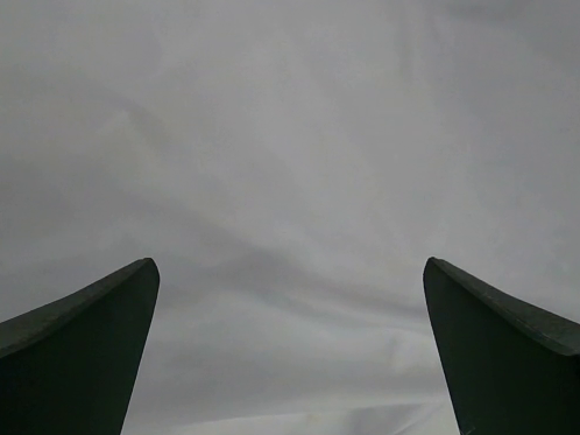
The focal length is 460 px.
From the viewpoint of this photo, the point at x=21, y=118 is 7.8 inches away.
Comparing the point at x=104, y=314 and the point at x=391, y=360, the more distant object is the point at x=391, y=360.
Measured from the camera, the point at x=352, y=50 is 10.4 inches away.
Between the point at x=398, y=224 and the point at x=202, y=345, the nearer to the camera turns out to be the point at x=202, y=345.
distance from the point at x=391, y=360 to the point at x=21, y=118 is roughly 8.8 inches
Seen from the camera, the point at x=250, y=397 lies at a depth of 9.0 inches.
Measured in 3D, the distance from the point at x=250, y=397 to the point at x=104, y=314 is 5.4 inches.
